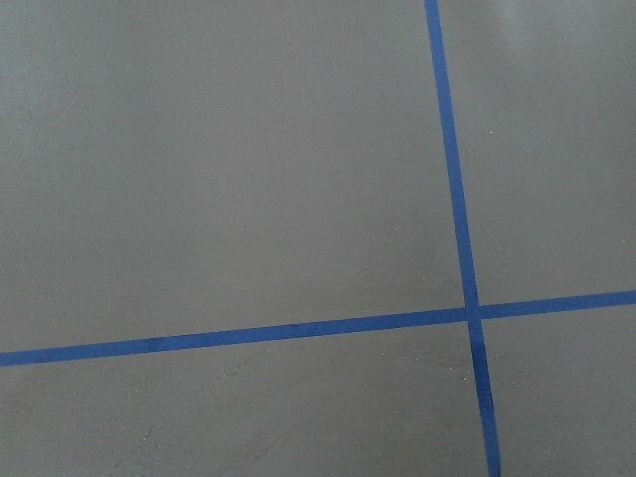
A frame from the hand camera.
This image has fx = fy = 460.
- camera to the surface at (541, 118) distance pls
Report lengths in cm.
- about 36.0 cm
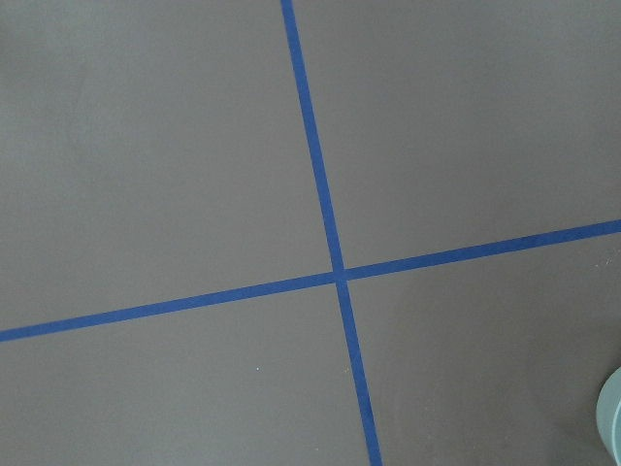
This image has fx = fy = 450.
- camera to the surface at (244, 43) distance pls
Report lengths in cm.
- about 40.0 cm
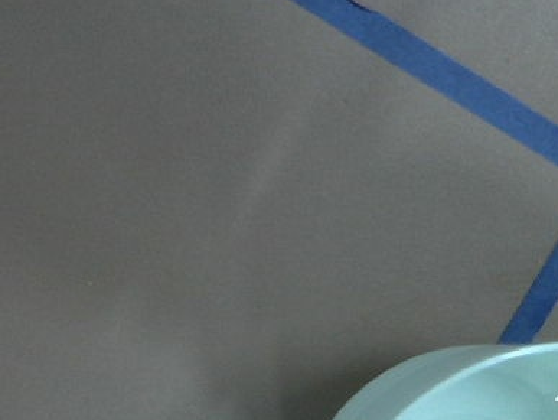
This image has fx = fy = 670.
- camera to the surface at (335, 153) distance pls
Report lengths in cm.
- about 19.1 cm
